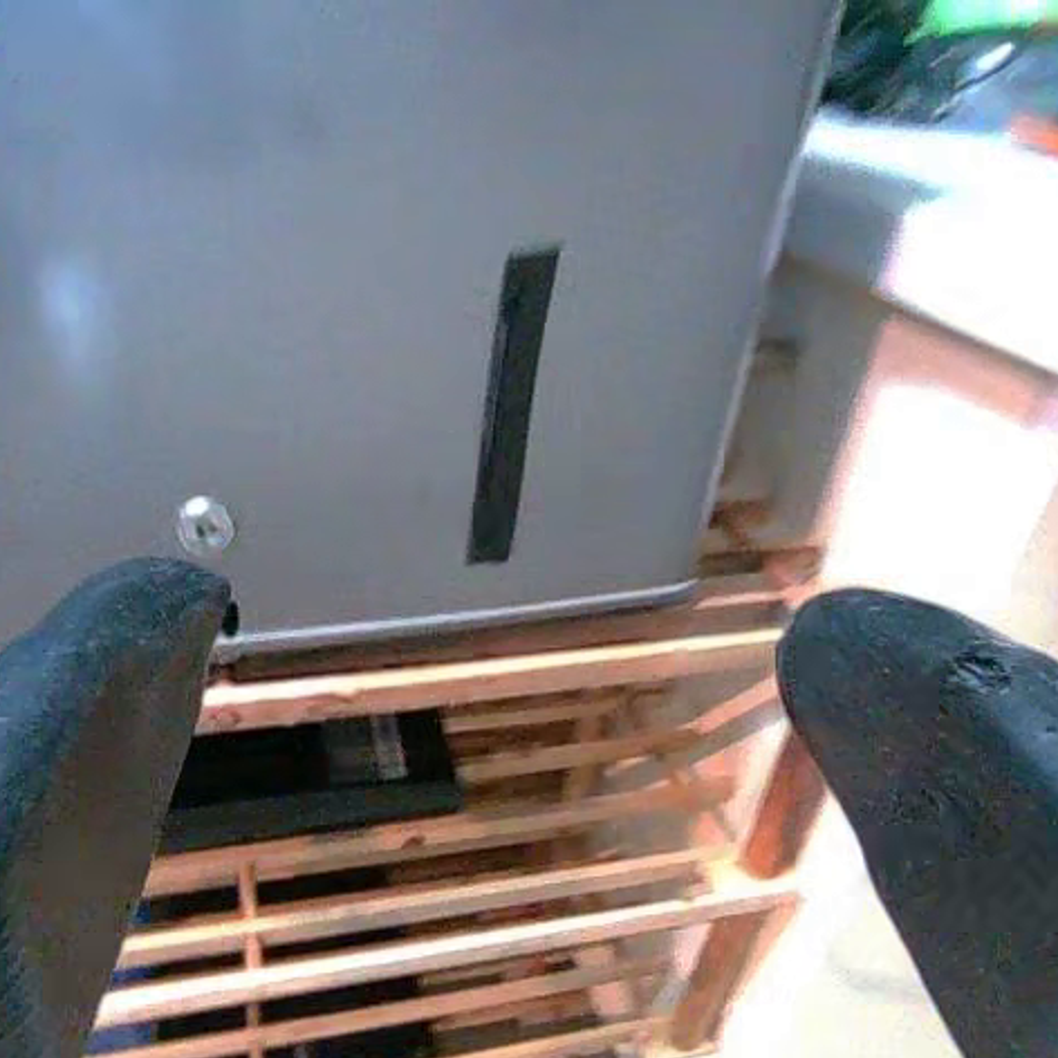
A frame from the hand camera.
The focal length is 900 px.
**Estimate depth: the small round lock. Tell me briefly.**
Measured from the camera, the small round lock is 31.7 centimeters away.

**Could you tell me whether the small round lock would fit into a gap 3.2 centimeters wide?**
Yes

